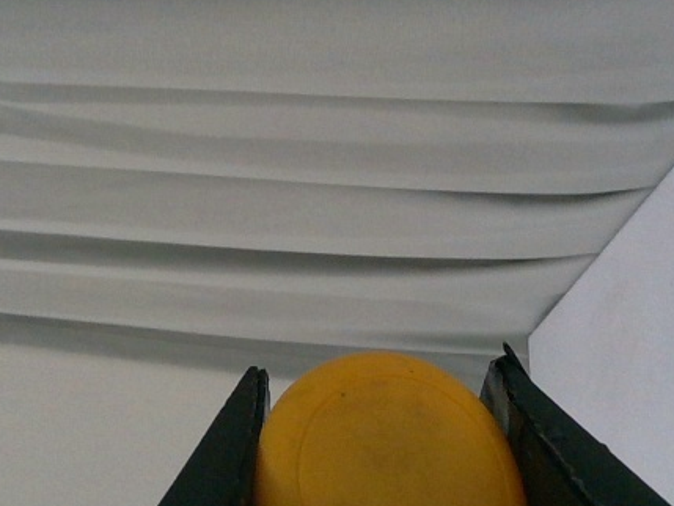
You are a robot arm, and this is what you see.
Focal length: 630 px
### Is the spot at <395, 264> more distant from the camera than 0.85 m?
a) Yes b) No
b

### Determine the distance from the spot at <417, 399> to the spot at <395, 264>.
a) 0.256 m b) 0.541 m c) 2.416 m d) 1.143 m
b

### how much further is the spot at <520, 99> than the spot at <362, 437> from the cam
a) 0.327 m b) 0.803 m c) 0.512 m d) 0.208 m
a

### What's the camera depth reading for the spot at <622, 502>?
a) 0.069 m b) 0.121 m c) 0.040 m
a

### How far is the spot at <79, 76> to the spot at <520, 99>?
a) 0.141 m b) 0.071 m c) 0.280 m d) 0.036 m
c

### I want the one farther from the camera, the spot at <79, 76> or the spot at <505, 494>.
a) the spot at <79, 76> b) the spot at <505, 494>
a

### How much distance lies between the spot at <622, 502> and the spot at <505, 494>, point to point in m?
0.015 m.

